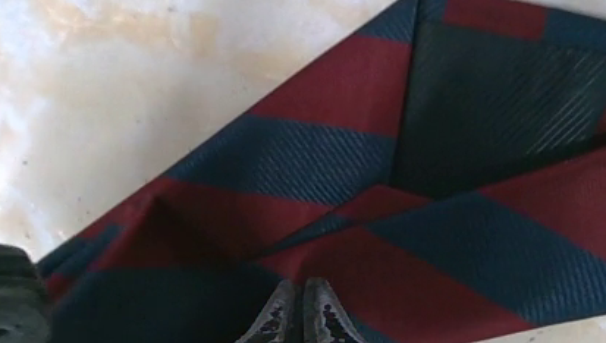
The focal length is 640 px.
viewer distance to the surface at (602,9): 13.0cm.
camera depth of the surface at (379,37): 14.1cm.
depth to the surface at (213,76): 15.7cm.
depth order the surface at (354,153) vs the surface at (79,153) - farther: The surface at (79,153).
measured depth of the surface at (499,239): 14.3cm.
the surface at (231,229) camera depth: 16.3cm.
